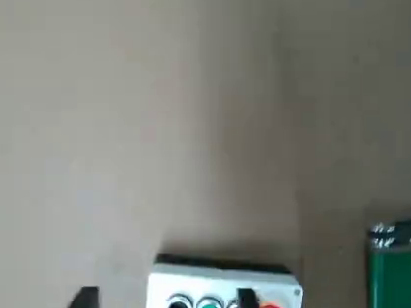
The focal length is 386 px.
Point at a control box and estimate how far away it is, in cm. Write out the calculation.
Position in the image: (223, 298)
Edge pixels: (147, 292), (301, 306)
Apparent span = sqrt((301 - 147)^2 + (306 - 292)^2) = 155 px
Real span: about 17.0 cm
Distance = focal length * real span / apparent span = 386 * 17.0 / 155 = 42.3 cm
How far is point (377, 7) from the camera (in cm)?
44.6
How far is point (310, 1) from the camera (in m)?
0.445
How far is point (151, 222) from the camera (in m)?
0.480
